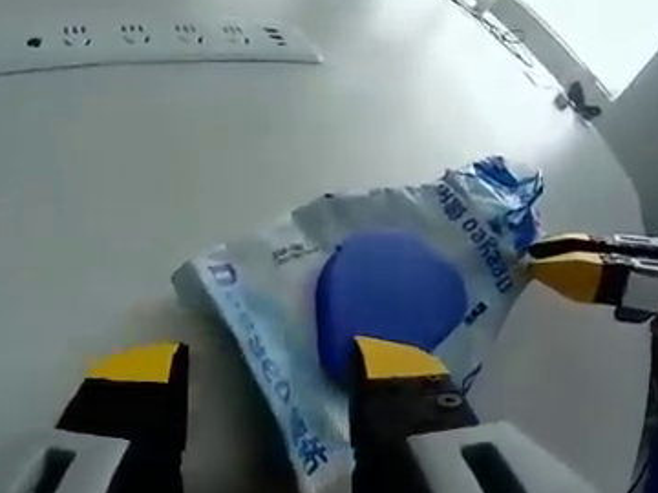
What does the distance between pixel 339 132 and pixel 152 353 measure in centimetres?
20.9

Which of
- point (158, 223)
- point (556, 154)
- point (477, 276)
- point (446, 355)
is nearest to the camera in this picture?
point (158, 223)

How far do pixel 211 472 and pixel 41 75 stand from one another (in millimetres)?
214

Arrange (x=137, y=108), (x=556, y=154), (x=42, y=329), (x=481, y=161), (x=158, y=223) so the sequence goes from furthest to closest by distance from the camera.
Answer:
1. (x=556, y=154)
2. (x=481, y=161)
3. (x=137, y=108)
4. (x=158, y=223)
5. (x=42, y=329)

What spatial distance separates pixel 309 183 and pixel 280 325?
0.320ft

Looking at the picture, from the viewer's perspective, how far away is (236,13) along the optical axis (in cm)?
28.2

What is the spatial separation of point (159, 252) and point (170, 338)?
0.04 metres

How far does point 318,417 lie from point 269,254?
0.236 ft

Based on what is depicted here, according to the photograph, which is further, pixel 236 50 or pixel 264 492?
pixel 236 50

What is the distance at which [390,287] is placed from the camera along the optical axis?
19.7cm

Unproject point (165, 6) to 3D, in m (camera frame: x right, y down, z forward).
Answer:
(-0.125, -0.185, 0.238)

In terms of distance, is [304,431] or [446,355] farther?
[446,355]

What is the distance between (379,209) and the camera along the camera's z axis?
221 millimetres

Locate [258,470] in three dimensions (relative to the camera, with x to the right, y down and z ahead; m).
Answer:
(-0.023, 0.090, 0.133)

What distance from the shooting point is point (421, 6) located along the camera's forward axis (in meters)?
0.67

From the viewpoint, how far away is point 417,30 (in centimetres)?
53.6

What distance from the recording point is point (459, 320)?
21.8cm

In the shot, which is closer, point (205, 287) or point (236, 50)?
point (205, 287)

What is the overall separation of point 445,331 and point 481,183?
15.9cm

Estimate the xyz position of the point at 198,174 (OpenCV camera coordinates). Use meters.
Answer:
(-0.066, -0.036, 0.184)

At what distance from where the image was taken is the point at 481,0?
1218 mm

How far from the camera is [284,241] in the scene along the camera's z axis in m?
0.17

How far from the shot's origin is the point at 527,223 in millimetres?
318
